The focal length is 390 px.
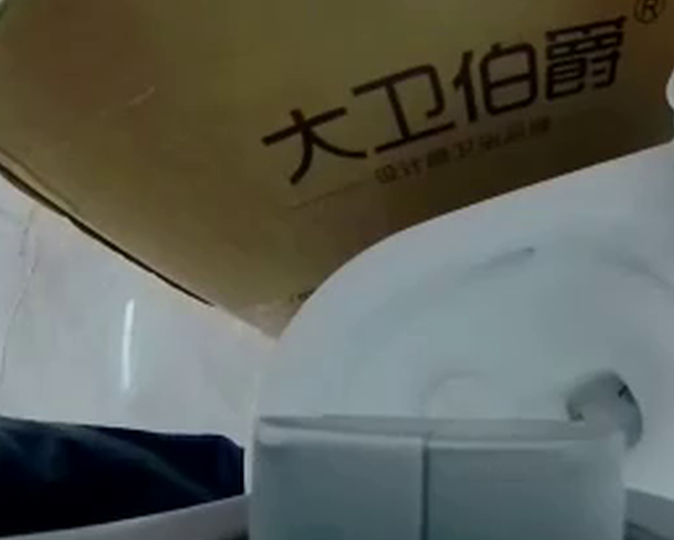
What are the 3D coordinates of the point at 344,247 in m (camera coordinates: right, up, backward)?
(0.009, 0.027, -0.491)

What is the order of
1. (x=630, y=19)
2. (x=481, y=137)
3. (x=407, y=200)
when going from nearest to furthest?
1. (x=630, y=19)
2. (x=481, y=137)
3. (x=407, y=200)

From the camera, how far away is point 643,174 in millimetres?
246

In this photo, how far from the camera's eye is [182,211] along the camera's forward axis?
16.35 inches

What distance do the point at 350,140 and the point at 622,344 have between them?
330 mm

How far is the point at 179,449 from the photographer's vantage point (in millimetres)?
547

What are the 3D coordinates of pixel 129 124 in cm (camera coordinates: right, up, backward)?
(-17.5, 11.8, -32.3)

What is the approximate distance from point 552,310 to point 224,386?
70.8cm

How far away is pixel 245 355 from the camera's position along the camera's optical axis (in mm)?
850

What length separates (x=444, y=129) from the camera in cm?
35.6

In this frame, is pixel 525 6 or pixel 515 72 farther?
pixel 515 72

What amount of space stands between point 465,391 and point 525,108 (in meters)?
0.29

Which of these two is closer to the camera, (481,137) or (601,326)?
(601,326)

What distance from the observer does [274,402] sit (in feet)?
0.97

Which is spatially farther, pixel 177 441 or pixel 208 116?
pixel 177 441

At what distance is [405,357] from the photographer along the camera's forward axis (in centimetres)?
35.5

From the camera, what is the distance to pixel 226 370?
85.8 cm

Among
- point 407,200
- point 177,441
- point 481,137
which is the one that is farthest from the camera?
point 177,441

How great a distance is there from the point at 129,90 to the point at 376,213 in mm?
265

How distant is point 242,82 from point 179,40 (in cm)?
5.6

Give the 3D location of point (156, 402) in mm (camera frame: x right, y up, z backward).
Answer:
(-436, -302, -928)

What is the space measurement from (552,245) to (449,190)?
16.1cm

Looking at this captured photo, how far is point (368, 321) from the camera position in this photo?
313 millimetres
